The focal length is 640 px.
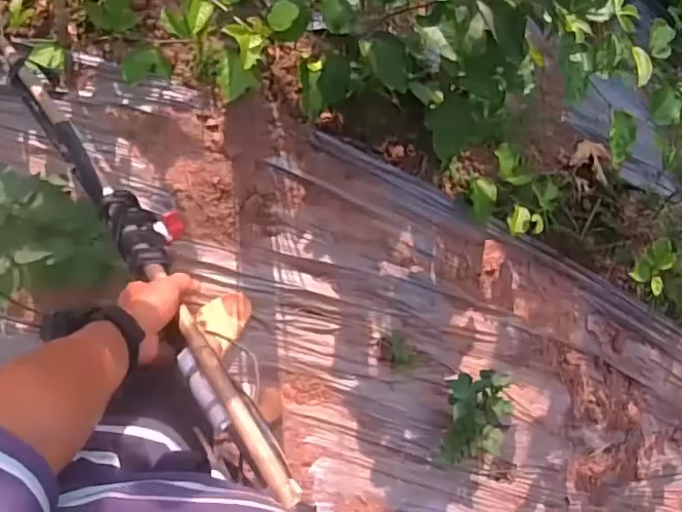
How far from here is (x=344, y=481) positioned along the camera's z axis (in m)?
1.295

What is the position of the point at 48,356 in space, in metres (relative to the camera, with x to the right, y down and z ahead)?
(-0.194, 0.068, 0.387)

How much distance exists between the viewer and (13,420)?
13.55 inches

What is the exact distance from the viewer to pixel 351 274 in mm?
1342

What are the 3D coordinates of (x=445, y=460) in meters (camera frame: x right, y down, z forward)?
(0.247, 0.421, 1.316)

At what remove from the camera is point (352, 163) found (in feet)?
4.453

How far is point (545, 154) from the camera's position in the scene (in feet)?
5.011

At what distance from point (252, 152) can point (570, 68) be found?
0.667 m

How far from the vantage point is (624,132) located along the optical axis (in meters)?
0.986

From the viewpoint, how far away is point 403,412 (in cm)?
135.2

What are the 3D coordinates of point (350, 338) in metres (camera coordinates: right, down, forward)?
(0.022, 0.174, 1.359)

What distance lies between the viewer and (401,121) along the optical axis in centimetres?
142.7

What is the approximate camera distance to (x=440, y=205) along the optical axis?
1.419 metres
